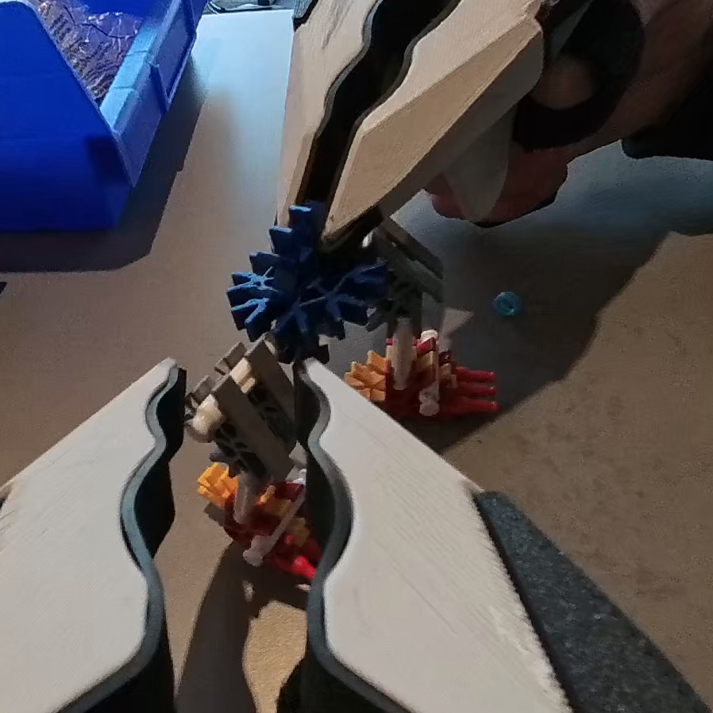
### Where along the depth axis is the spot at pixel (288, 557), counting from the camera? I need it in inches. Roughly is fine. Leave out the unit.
7

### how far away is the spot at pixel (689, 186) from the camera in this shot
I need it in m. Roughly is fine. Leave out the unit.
0.31

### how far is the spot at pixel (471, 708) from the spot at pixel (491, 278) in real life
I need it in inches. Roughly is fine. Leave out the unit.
9

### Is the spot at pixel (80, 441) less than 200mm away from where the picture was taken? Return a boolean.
true

